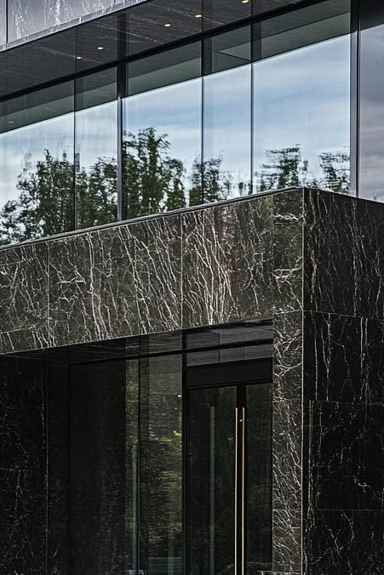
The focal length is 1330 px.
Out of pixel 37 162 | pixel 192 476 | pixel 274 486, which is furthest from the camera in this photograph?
pixel 37 162

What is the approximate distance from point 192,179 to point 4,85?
15.3 feet

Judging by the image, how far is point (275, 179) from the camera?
60.1ft

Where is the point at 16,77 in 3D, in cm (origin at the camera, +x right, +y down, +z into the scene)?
(-290, -346, 2201)

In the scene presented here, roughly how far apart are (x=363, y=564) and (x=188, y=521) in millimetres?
3503

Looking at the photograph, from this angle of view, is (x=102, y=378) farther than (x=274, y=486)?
Yes

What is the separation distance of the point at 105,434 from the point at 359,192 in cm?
551

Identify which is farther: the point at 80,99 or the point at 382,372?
the point at 80,99

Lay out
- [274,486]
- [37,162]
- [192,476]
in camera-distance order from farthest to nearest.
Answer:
[37,162]
[192,476]
[274,486]

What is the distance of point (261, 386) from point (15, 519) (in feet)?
14.1

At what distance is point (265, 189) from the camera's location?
60.5 feet

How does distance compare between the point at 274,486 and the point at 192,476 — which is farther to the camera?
the point at 192,476

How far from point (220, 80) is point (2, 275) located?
4255 millimetres

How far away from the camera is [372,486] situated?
15987 mm

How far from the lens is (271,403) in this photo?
59.1ft

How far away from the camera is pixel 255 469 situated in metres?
17.9

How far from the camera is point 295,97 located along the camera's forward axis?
18272 mm

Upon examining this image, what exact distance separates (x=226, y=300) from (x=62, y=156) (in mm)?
6437

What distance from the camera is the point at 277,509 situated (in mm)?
15175

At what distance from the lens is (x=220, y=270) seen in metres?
16.3

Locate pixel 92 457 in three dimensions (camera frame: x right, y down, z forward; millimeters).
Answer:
(-1503, 2566, 20007)

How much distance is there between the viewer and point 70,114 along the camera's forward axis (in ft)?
71.4

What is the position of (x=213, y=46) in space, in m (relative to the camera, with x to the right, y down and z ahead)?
(0.31, -3.53, 19.67)
